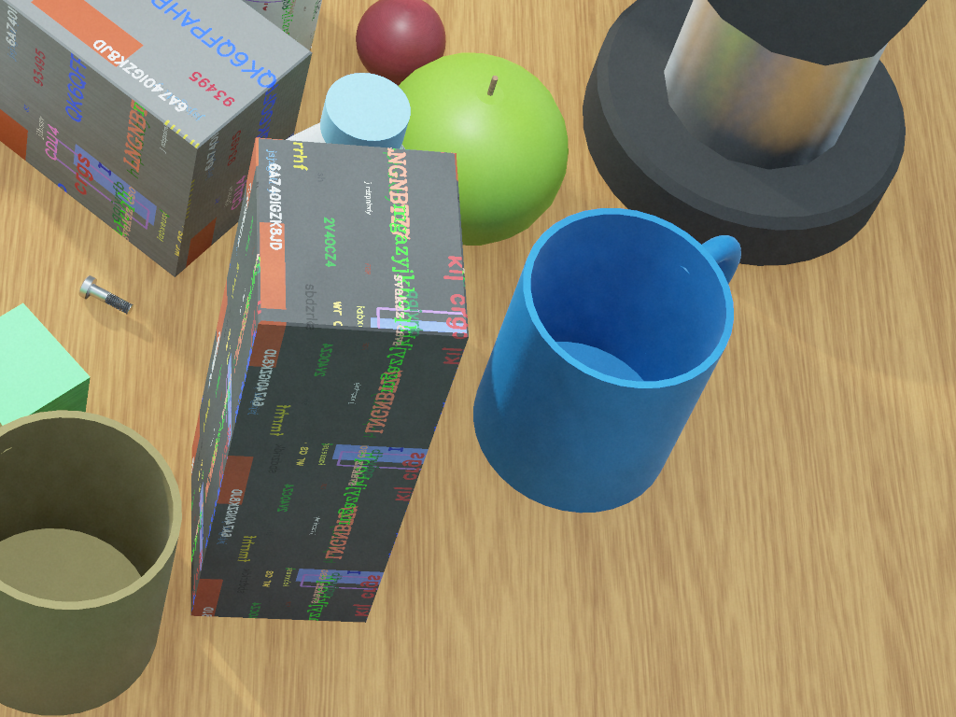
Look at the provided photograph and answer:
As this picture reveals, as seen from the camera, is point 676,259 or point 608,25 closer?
point 676,259

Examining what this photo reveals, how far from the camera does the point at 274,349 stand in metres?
0.778

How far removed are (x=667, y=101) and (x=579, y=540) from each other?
21.0 centimetres

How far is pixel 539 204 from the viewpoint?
101.7cm

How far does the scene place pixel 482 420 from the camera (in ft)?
3.251

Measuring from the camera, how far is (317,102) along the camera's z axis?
1079 millimetres

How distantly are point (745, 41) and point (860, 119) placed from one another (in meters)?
0.104

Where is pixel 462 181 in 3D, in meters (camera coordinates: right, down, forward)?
(-0.006, -0.072, 0.997)

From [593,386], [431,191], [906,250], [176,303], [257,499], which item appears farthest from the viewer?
[906,250]

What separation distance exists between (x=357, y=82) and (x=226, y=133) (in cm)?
11.2

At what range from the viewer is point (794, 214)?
1.053 metres

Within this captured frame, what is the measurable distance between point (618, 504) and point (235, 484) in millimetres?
203

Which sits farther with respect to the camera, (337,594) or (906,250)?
(906,250)

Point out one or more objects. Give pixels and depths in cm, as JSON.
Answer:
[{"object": "ball", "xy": [400, 37], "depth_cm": 106.2}, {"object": "box", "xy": [324, 377], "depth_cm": 79.4}]

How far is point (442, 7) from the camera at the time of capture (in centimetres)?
112.4

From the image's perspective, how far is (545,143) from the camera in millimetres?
1008

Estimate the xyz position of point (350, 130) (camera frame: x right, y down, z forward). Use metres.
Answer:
(-0.044, -0.079, 0.848)

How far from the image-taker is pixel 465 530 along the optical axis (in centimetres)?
97.6
